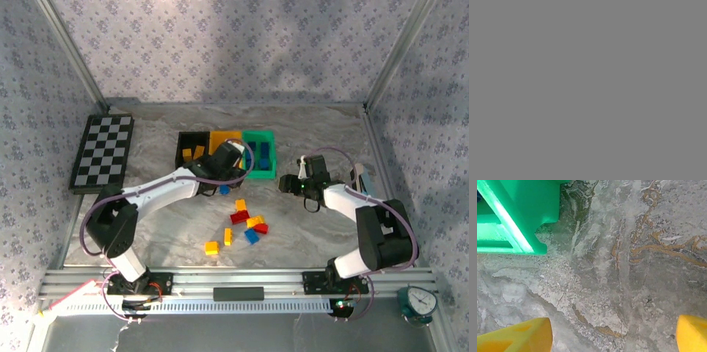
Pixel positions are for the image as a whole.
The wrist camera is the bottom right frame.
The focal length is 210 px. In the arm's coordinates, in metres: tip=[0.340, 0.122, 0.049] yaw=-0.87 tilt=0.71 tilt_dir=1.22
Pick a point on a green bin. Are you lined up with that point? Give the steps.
Green bin: pixel (499, 188)
Where the gripper would land, going straight down: (636, 315)
Gap right in the image ≈ -0.040 m
Gap up in the image ≈ 0.061 m
Image right, in the arm's axes = (cos(yaw), sin(yaw)) = (cos(-0.87), sin(-0.87)) = (0.645, -0.764)
Image up, in the arm's axes = (-sin(yaw), cos(yaw)) = (0.764, 0.645)
Move = gap right × image right + gap up × image up = -0.040 × (0.645, -0.764) + 0.061 × (0.764, 0.645) = (0.021, 0.070) m
Goal = tip + move = (0.340, 0.122) + (0.021, 0.070) = (0.361, 0.192) m
Length of the move = √(0.021² + 0.070²) = 0.073 m
Lined up (within 0.02 m)? 0.073 ≥ 0.02, so no
